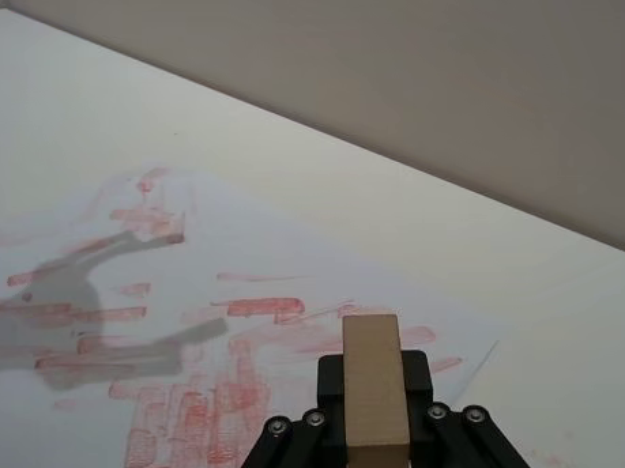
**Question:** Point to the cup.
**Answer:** This photo doesn't show any cup.

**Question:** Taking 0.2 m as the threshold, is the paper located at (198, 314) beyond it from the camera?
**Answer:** yes

